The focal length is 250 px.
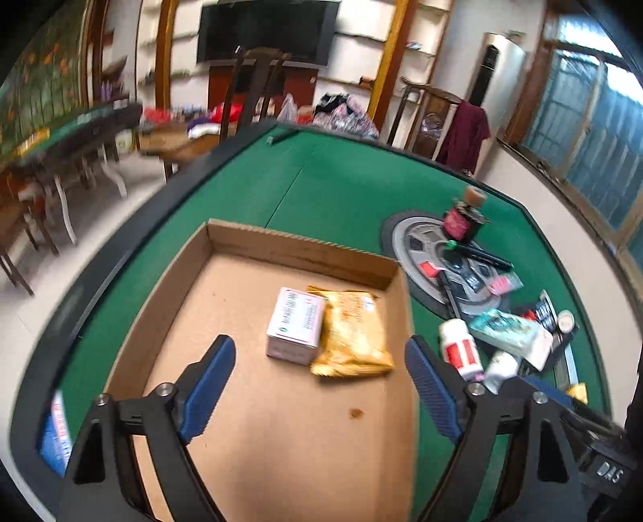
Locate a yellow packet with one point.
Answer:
[354,334]

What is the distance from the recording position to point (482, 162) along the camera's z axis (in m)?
1.623

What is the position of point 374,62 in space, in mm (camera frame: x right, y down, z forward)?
(446, -1731, 1478)

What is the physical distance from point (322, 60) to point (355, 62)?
0.928 feet

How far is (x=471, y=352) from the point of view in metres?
0.184

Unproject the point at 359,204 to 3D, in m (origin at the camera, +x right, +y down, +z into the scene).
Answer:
(0.060, -0.101, 0.368)

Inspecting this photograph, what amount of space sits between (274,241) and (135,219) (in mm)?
208

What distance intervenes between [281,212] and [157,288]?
19.4 centimetres

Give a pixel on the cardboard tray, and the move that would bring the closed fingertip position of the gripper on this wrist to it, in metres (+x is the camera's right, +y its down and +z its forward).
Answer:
(297,244), offset (-0.022, -0.060, 0.103)

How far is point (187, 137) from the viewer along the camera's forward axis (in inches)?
67.64

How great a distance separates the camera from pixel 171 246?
0.246m

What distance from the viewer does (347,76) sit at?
1623 mm

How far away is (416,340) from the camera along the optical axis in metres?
0.103

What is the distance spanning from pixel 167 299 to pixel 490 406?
0.223 metres

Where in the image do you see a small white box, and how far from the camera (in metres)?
(295, 323), 0.169 metres

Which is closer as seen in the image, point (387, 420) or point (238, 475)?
point (238, 475)

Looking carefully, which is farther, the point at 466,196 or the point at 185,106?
the point at 185,106

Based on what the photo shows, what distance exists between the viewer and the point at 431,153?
1122mm

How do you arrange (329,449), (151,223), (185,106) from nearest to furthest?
(329,449), (151,223), (185,106)

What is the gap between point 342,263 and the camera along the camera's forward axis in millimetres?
242
